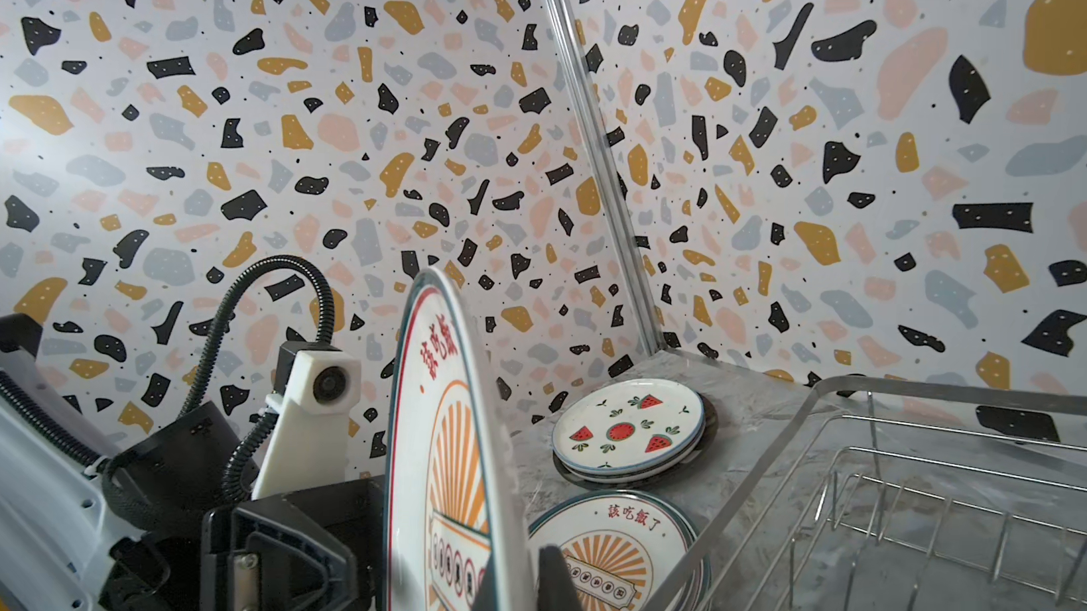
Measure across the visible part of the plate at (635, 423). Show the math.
Physical span: about 20.5 cm
Edges: (552, 442), (703, 411)
Span in pixels = sqrt((703 - 552)^2 + (442 - 411)^2) = 154 px
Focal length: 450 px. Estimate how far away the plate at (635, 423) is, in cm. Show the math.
Distance = focal length * physical span / span in pixels = 450 * 20.5 / 154 = 59.9 cm
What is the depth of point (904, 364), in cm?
50.4
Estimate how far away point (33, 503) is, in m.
0.30
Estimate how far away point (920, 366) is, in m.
0.49
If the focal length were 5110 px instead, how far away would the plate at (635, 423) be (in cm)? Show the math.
Distance = focal length * physical span / span in pixels = 5110 * 20.5 / 154 = 680.2 cm
